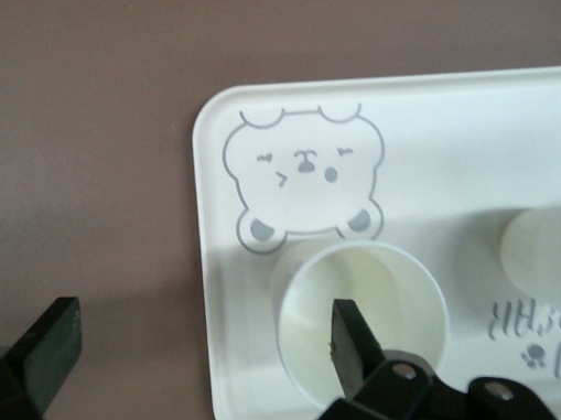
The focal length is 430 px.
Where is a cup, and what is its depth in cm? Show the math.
Pixel: (541, 241)
Endpoints: (540, 208), (540, 300)
Apparent span = 300 - 208 = 92 px
Physical span ≈ 5.4 cm
Distance = focal length · physical span / apparent span = 430 · 5.4 / 92 = 25.2 cm
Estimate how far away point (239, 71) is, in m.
0.272
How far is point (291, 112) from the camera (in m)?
0.270
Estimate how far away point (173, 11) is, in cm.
27.2
